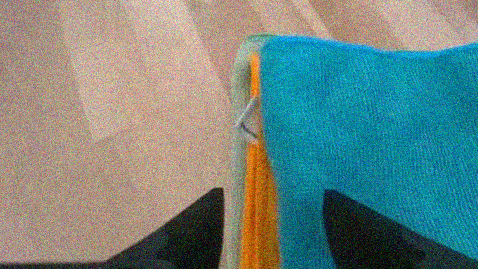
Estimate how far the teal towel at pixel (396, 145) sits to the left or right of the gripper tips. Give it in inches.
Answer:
2.1 right
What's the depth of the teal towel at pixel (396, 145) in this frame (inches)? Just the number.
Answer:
5.1
